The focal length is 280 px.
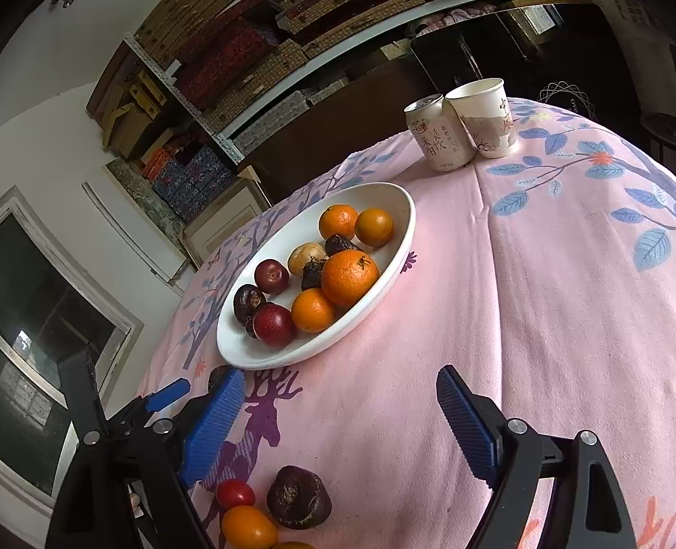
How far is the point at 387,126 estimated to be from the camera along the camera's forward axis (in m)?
0.982

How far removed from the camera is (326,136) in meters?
1.059

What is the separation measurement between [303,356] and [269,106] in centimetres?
123.6

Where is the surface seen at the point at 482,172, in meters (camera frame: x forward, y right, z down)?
(0.262, 0.157, -0.115)

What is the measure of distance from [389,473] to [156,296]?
154.1 cm

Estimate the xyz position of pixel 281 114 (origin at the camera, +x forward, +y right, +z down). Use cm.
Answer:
(106.7, -24.6, -70.8)

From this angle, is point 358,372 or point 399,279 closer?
point 358,372

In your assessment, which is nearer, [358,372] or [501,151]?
[358,372]

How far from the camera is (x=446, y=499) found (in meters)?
0.096

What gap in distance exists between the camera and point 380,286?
0.613ft

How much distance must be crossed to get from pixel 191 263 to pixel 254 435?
5.220 ft

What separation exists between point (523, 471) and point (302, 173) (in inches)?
49.14

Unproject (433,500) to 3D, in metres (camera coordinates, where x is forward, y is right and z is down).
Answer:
(0.099, 0.048, 0.111)

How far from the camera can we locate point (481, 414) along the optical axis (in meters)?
0.072

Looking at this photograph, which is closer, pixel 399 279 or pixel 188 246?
pixel 399 279

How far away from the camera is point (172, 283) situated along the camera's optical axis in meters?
1.394

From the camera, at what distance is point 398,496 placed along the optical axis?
0.111 m

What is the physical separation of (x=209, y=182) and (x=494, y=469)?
1.597 m

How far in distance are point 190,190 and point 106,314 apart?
828mm

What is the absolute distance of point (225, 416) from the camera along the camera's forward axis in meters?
0.087

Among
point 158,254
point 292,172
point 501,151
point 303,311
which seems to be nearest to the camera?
point 303,311

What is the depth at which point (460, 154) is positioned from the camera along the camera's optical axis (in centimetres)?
28.8

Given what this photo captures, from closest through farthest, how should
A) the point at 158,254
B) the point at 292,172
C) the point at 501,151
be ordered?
the point at 501,151 → the point at 292,172 → the point at 158,254
